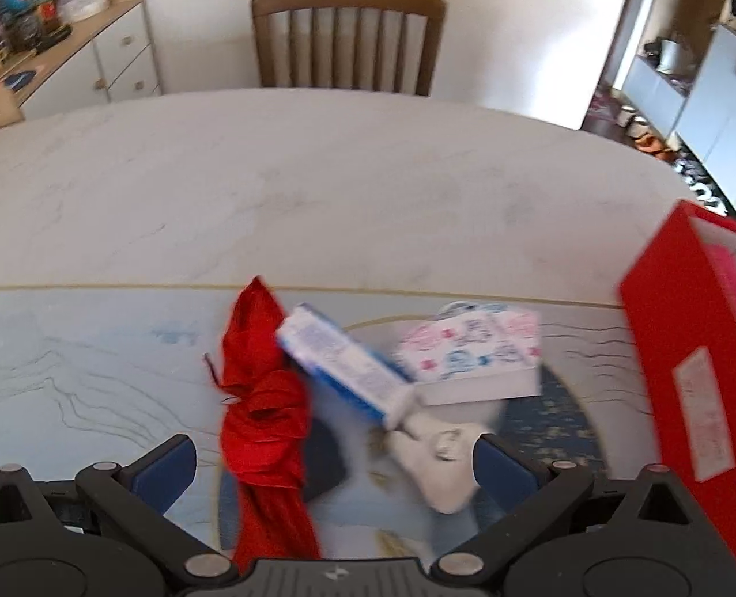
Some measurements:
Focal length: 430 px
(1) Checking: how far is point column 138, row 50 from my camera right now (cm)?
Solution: 85.1 cm
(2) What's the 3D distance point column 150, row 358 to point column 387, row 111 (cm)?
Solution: 36.1 cm
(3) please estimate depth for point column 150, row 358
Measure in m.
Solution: 0.259 m
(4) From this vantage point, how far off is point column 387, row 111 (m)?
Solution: 0.458 m
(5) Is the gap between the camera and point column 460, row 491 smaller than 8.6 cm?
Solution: No
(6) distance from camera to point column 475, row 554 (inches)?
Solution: 2.4 in
